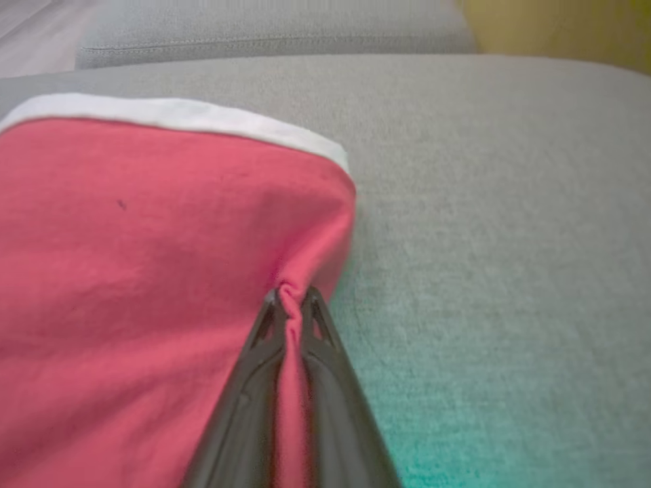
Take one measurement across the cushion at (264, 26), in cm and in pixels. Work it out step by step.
Actual span ≈ 50.4 cm
Opposite edges: (85, 34), (463, 19)
Span in pixels = sqrt((463 - 85)^2 + (34 - 19)^2) = 378 px
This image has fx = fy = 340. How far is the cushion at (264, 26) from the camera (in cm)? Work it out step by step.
Depth = focal length * actual span / span in pixels = 340 * 50.4 / 378 = 45.3 cm
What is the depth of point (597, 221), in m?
0.145
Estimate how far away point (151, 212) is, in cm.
9.6
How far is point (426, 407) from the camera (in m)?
0.100
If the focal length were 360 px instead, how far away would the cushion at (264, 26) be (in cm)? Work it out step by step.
Depth = focal length * actual span / span in pixels = 360 * 50.4 / 378 = 48.0 cm
